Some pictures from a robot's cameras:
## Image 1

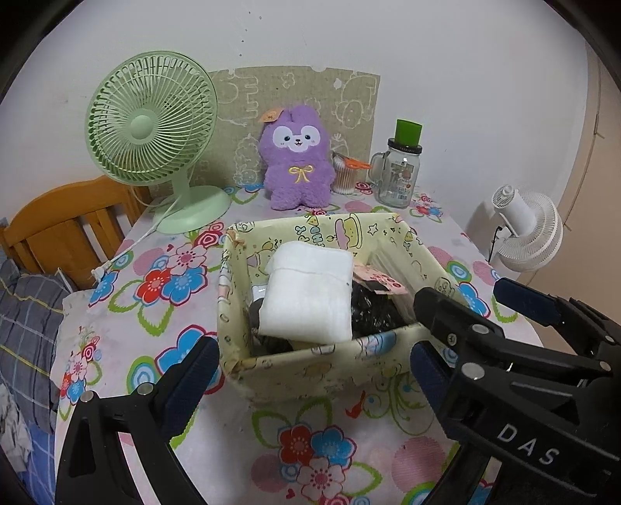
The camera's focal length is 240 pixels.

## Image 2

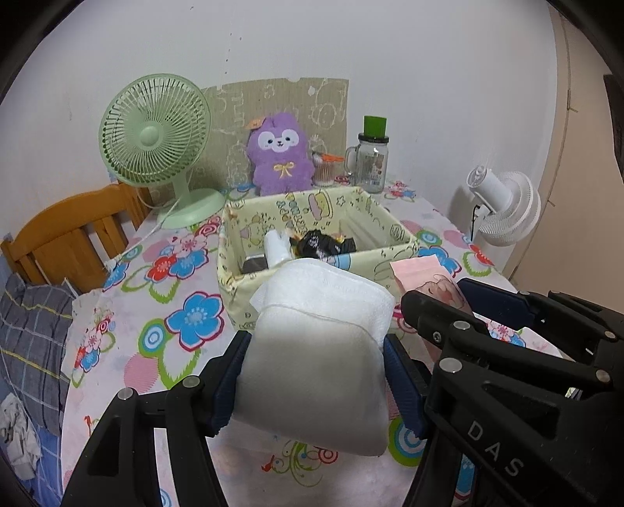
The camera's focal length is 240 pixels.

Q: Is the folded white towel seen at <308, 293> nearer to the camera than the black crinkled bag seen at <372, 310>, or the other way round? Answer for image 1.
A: the folded white towel
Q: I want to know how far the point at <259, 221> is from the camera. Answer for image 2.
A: 0.312 m
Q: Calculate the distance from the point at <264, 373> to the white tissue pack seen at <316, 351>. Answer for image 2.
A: 0.023 m
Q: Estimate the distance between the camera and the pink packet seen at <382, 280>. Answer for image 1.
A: 0.228 m
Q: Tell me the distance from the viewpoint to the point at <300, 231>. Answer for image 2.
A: 0.340 m
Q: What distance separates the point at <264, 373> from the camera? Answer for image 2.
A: 0.086 m
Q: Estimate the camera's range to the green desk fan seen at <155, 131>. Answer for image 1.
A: 0.225 m
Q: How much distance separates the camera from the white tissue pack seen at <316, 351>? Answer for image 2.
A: 0.094 m
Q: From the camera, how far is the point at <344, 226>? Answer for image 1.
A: 0.258 m
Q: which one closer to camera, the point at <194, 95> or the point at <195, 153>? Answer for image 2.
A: the point at <194, 95>
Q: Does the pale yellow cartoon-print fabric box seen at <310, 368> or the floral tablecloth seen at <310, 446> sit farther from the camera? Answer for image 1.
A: the floral tablecloth
